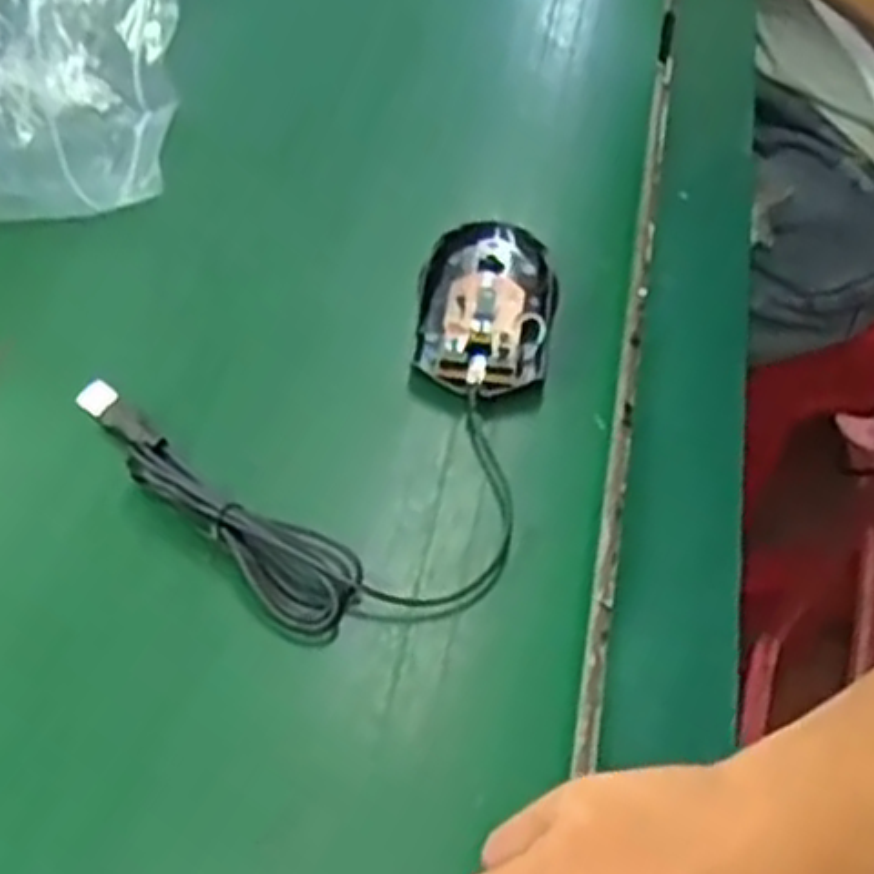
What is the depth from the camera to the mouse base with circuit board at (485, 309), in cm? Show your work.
Edge pixels: (485, 221), (485, 399)
True size parallel to the image plane: about 8.5 cm
Size in the image = 399 - 221 = 178 px
Focal length: about 1180 px
Distance from the camera = focal length * true size / size in the image = 1180 * 8.5 / 178 = 56.3 cm
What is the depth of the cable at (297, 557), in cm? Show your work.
Edge pixels: (128, 474), (510, 493)
True size parallel to the image plane: about 15.6 cm
Size in the image = sqrt((510 - 128)^2 + (493 - 474)^2) = 382 px
Distance from the camera = focal length * true size / size in the image = 1180 * 15.6 / 382 = 48.2 cm
